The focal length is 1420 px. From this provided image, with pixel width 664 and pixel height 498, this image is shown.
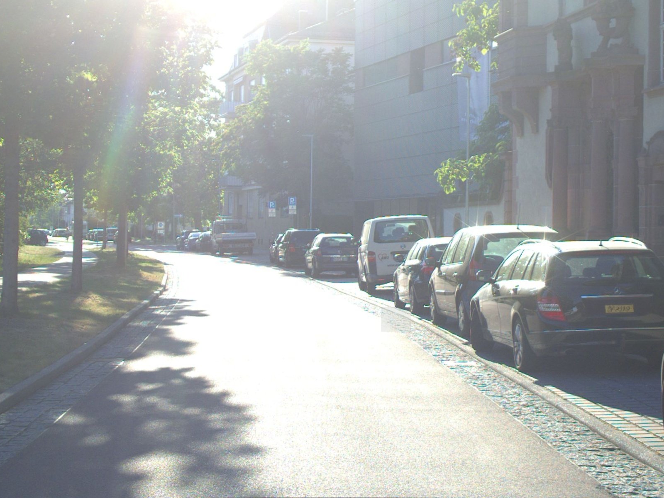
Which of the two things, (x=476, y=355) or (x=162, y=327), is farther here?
(x=162, y=327)

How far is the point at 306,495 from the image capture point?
26.4 ft

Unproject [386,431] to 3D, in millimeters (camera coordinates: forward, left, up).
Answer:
(10892, -418, -1388)

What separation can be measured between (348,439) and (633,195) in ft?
70.9

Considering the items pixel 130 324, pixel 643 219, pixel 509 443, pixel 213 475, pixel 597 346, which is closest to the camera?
pixel 213 475

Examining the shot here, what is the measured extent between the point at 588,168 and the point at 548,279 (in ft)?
62.8

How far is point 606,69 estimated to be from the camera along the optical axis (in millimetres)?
31425

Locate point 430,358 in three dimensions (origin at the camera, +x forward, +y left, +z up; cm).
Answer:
(1760, -123, -135)

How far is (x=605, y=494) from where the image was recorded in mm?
8478

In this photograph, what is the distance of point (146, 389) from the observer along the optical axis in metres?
13.6

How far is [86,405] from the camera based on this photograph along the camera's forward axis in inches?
490

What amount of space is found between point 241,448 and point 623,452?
9.28 feet

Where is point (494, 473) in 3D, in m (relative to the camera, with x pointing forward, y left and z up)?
(9.11, -1.04, -1.43)

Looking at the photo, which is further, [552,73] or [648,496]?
[552,73]

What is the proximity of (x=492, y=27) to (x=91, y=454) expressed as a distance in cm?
4275

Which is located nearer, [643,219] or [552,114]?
[643,219]

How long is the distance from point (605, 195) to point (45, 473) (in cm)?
2419

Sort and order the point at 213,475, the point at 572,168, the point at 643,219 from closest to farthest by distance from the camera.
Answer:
the point at 213,475, the point at 643,219, the point at 572,168

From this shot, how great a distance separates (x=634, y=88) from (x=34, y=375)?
20.0 metres

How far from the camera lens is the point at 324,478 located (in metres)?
8.68

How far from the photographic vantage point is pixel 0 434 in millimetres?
10724

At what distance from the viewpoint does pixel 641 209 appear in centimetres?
3092

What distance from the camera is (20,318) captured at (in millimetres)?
19910
